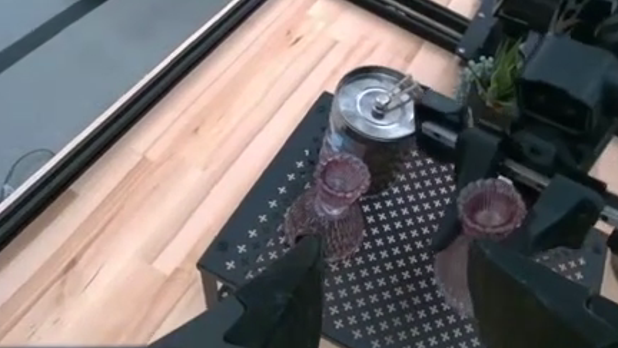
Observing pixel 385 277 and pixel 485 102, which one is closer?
pixel 385 277

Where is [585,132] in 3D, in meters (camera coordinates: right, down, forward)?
(0.164, -0.025, 0.259)

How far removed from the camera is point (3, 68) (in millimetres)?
1694

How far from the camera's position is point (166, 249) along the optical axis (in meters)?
0.517

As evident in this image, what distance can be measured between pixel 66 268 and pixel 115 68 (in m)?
1.416

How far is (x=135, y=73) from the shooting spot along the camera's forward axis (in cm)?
174.2

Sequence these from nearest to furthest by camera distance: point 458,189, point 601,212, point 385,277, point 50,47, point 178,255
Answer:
point 601,212 < point 458,189 < point 385,277 < point 178,255 < point 50,47

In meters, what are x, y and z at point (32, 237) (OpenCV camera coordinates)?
(-0.285, 0.066, 0.509)

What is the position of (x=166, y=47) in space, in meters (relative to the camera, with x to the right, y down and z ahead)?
(-0.535, -0.479, 1.829)

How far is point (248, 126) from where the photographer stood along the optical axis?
61.5 centimetres

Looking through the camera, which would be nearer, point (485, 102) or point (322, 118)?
point (322, 118)

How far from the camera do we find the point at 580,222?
0.257 metres

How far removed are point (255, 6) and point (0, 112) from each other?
4.114 ft

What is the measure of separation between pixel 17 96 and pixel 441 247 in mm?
1741

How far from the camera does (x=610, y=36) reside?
272 mm

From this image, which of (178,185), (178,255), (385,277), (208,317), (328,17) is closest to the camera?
(208,317)

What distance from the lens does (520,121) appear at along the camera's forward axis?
28.6 cm

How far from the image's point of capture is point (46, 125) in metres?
1.587

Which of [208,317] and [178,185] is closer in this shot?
[208,317]

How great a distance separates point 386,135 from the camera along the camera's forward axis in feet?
1.153

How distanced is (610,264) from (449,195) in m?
0.306

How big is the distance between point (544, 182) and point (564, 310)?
9.56 inches
